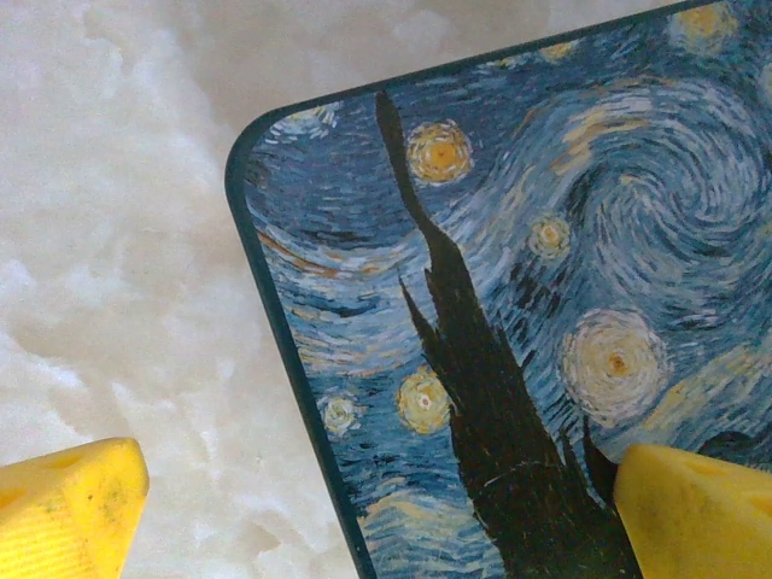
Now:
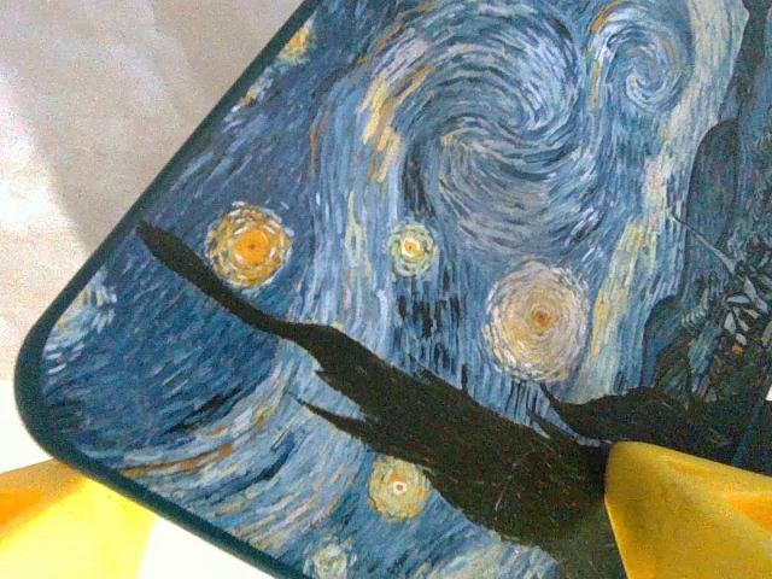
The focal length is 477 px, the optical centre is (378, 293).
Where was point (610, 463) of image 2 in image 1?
on the gripper
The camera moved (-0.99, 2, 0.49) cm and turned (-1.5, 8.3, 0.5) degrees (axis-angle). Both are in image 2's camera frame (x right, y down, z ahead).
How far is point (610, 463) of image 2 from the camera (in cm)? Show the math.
Same point in image 1: it moves with the camera, so can't triangulate
Depth by eye: about 9.2 cm
